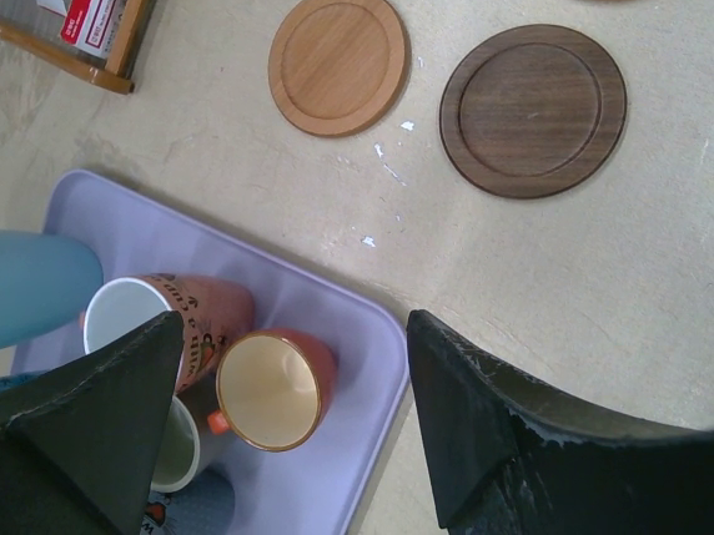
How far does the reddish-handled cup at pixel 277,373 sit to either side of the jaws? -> 1.8 cm to the left, more or less.
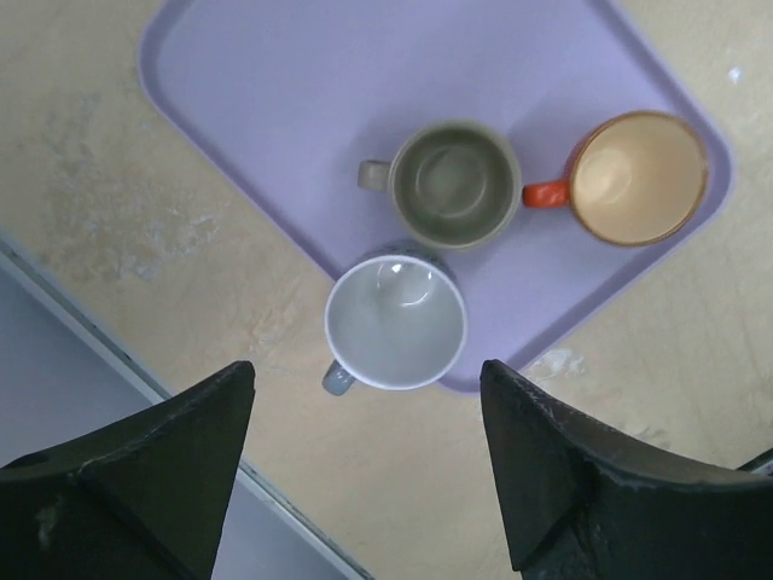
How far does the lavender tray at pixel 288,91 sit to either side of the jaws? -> 5.3 cm to the left, more or less.
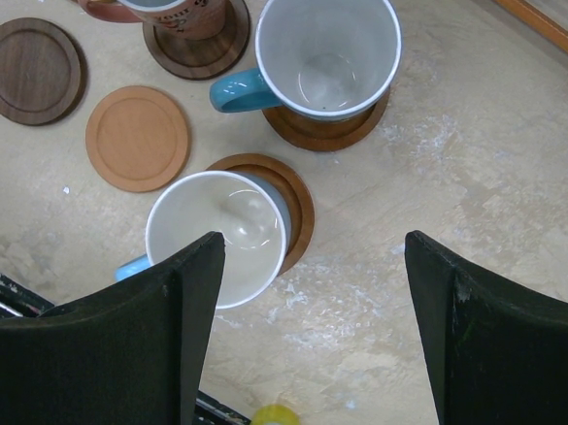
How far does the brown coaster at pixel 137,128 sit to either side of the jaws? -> 15.2 cm to the left, more or less.
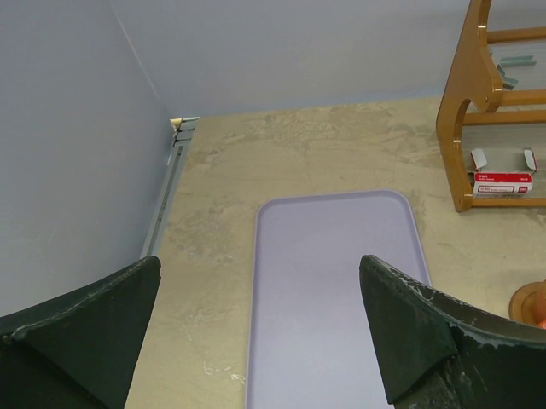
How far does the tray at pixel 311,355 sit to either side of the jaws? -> 4.8 cm to the right, more or less.
